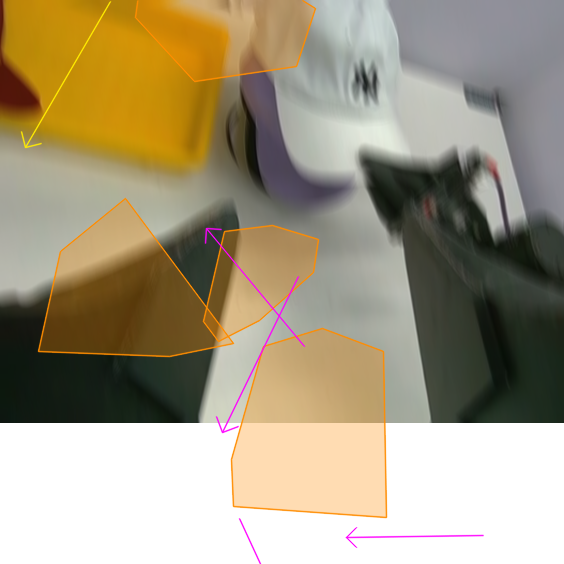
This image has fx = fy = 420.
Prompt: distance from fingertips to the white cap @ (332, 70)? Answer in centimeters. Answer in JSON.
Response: {"result_cm": 33.8}

